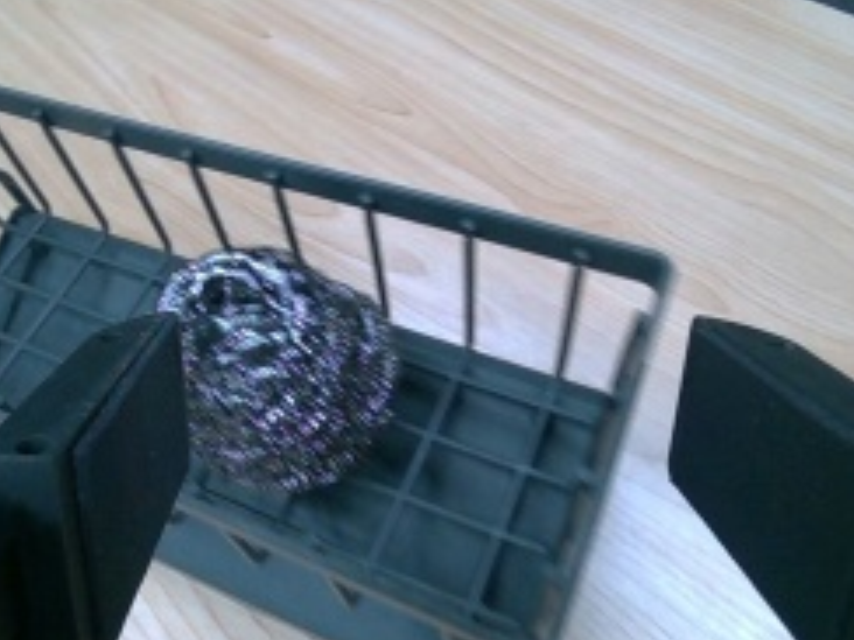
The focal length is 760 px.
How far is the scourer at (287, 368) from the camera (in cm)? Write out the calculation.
True size ≈ 5.9 cm
Endpoints: (258, 249), (316, 487)
Size in pixels = √((316 - 258)² + (487 - 249)²) = 245 px
Distance from the camera = focal length · true size / size in pixels = 760 · 5.9 / 245 = 18.3 cm
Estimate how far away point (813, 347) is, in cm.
26.1
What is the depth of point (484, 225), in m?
0.179
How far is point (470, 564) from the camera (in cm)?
20.1
